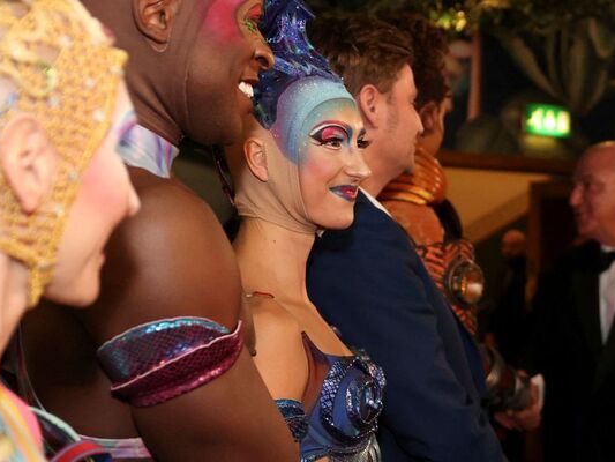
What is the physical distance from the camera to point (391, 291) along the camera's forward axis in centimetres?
255

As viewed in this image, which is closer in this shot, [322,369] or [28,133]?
[28,133]

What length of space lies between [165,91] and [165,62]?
0.11 feet

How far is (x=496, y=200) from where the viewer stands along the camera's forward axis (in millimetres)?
8081

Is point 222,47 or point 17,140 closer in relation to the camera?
point 17,140

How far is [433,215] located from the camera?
356 cm

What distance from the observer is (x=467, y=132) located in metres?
7.80

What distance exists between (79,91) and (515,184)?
278 inches

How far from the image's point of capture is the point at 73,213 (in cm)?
122

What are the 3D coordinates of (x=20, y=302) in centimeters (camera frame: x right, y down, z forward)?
(-26, 6, 123)

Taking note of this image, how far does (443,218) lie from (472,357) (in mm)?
1123

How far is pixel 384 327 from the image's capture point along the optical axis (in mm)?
2514

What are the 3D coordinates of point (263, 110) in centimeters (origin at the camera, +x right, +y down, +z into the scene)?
(-7, -21, 228)

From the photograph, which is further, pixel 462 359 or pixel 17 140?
pixel 462 359

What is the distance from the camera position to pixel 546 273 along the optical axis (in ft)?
18.8

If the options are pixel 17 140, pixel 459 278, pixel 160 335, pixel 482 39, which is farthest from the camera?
pixel 482 39

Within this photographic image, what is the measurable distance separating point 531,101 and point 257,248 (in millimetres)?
5826

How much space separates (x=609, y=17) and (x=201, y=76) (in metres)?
6.76

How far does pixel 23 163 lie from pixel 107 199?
92 millimetres

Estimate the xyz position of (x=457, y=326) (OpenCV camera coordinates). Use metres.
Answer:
(0.32, 0.20, 2.80)

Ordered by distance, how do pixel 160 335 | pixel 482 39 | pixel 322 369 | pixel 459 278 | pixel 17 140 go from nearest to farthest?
pixel 17 140
pixel 160 335
pixel 322 369
pixel 459 278
pixel 482 39

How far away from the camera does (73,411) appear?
1596 millimetres

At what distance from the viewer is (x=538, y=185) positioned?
8.05 meters
